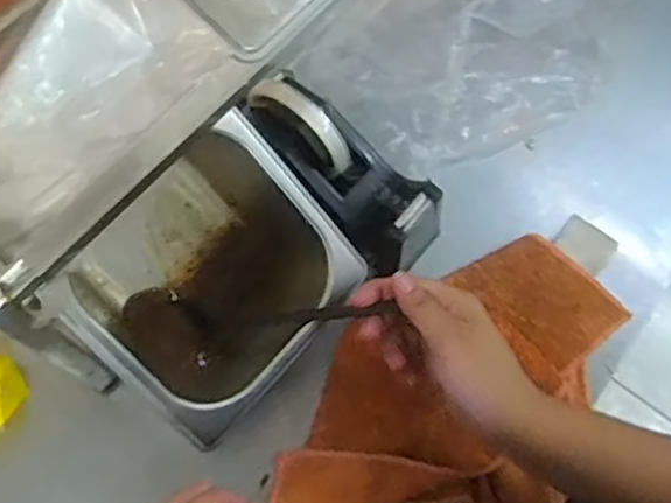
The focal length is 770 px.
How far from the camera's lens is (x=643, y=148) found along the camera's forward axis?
2.198 ft

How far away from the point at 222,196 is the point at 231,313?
0.286 ft

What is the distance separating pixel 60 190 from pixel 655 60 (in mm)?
504

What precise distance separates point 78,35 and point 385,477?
16.09 inches

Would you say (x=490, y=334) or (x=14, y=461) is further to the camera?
(x=14, y=461)

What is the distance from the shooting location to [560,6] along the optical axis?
0.567 meters

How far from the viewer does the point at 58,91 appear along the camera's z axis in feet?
1.961

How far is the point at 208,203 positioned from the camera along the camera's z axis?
572mm

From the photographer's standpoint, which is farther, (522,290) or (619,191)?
(619,191)

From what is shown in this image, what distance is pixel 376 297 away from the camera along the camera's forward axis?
1.636 feet

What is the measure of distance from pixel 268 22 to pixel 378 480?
314 mm

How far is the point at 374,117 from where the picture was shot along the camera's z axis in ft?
1.955

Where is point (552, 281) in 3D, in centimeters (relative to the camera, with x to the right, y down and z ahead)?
(15.8, 2.0, 59.2)

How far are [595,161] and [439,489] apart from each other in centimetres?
30.0

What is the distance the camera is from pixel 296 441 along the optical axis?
0.556 meters

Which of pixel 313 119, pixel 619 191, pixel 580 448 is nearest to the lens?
pixel 580 448

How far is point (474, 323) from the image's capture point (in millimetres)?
481

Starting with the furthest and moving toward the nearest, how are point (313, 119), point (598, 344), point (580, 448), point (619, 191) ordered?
point (619, 191) > point (598, 344) > point (313, 119) > point (580, 448)

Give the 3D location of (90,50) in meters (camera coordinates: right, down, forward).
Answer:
(-0.199, -0.163, 0.600)

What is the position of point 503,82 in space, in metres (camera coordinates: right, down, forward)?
(0.139, -0.142, 0.649)

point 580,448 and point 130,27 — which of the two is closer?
point 580,448

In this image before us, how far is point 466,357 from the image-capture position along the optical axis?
0.472 meters

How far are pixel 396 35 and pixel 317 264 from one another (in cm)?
20.7
